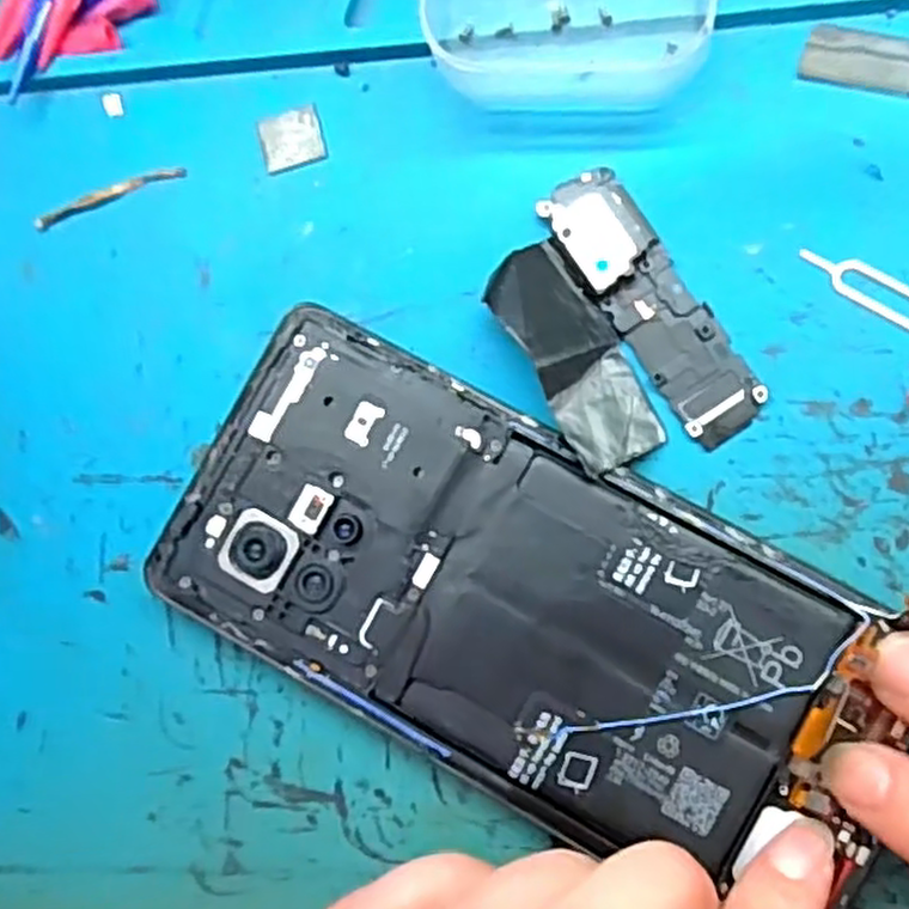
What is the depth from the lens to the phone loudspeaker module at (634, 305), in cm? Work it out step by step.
Edge pixels: (537, 204), (712, 451)
Actual span parallel to the image plane ≈ 6.5 cm
Span in the image = √((712 - 537)² + (451 - 204)²) = 303 px
Focal length ≈ 860 px
Depth = focal length · actual span / span in the image = 860 · 6.5 / 303 = 18.4 cm
